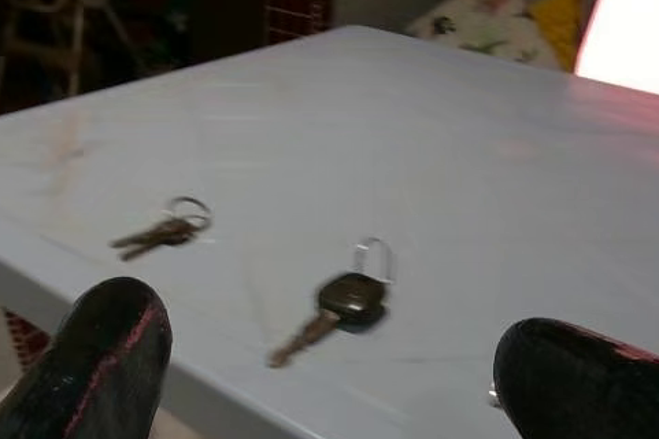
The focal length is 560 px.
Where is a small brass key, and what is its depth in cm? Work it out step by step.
Location: (350, 303)
Edge pixels: (316, 295), (358, 331)
Size in pixels = √((358 - 316)² + (331 - 295)²) = 55 px
Actual size ≈ 2.9 cm
Depth = focal length · actual size / size in pixels = 560 · 2.9 / 55 = 29.5 cm
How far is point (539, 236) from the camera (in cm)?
37.4
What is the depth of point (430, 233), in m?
0.367
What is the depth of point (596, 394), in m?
0.076
